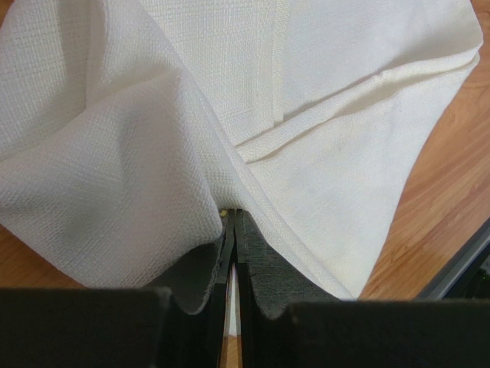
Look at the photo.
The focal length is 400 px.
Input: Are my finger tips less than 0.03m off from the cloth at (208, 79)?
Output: No
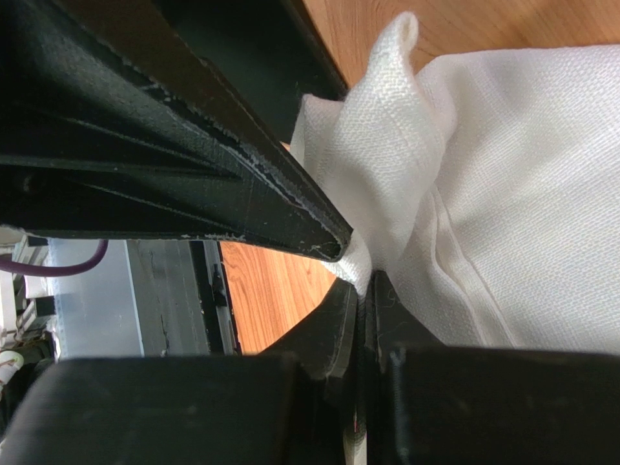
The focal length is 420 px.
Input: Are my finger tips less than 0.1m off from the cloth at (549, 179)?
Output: Yes
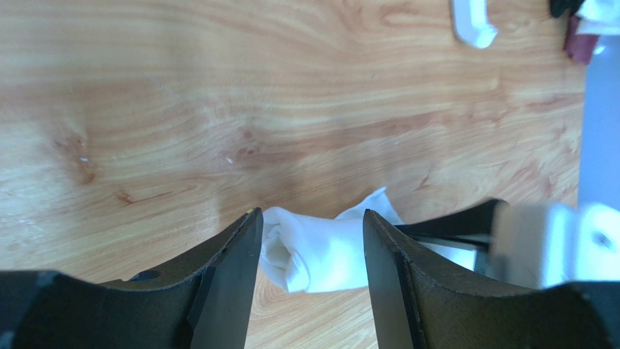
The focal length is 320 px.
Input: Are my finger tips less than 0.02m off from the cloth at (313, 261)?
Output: No
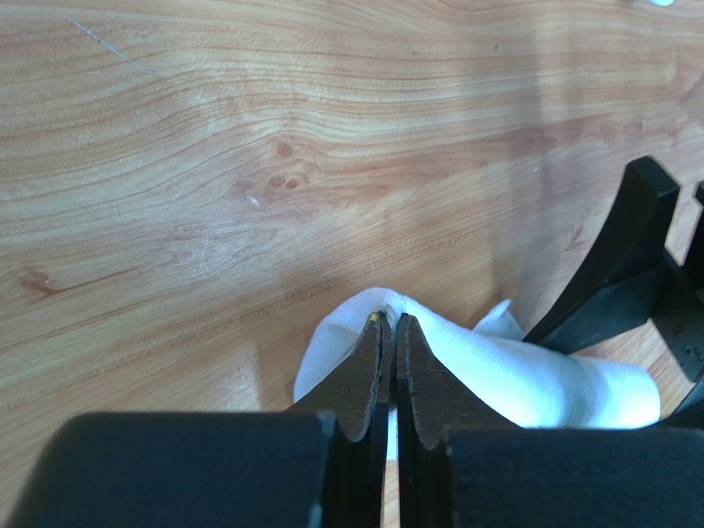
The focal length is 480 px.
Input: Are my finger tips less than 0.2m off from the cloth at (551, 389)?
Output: Yes
